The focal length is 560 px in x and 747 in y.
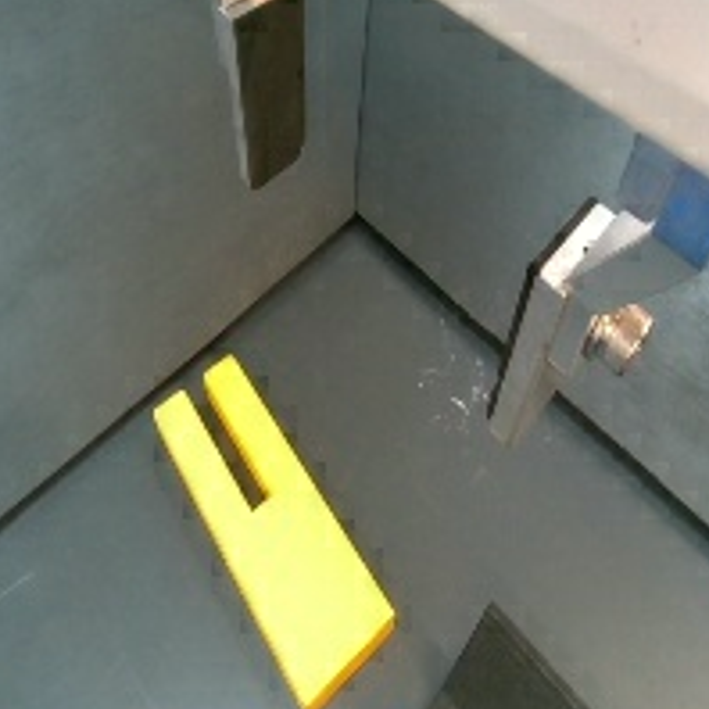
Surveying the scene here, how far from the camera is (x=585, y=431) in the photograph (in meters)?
0.337

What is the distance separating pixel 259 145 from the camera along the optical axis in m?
0.166

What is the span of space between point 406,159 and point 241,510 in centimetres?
21.6

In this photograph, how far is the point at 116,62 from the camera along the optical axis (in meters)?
0.321

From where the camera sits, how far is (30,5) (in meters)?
0.298

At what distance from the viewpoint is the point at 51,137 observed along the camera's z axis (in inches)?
11.94

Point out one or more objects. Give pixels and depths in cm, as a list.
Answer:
- floor (205, 621): 27.8 cm

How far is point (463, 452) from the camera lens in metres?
0.329

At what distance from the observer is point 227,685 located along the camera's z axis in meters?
0.264

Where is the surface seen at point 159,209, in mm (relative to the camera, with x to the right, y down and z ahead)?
(-117, -65, 335)

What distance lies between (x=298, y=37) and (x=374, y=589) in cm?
18.8

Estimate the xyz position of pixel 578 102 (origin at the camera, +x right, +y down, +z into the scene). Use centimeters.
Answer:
(13.4, -11.3, 34.0)

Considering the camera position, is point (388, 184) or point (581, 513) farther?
point (388, 184)

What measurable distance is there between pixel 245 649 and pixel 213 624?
20 mm

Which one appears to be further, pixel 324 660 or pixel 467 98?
pixel 467 98

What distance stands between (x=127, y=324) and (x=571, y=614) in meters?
0.273

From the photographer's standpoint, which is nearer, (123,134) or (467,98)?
(123,134)

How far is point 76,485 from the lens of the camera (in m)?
0.312
